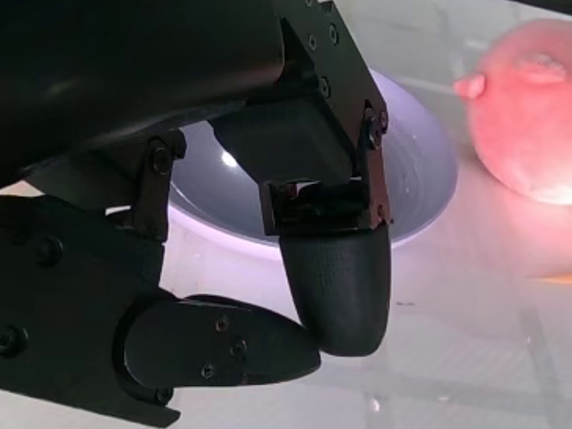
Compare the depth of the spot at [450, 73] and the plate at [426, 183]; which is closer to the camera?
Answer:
The plate at [426, 183]
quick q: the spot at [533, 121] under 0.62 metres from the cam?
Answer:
Yes
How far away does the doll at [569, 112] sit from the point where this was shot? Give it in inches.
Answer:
~12.8 inches
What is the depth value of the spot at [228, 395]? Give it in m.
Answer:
~0.245 metres
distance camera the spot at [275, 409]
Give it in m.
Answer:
~0.245 metres
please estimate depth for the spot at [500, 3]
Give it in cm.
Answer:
~63.1 centimetres
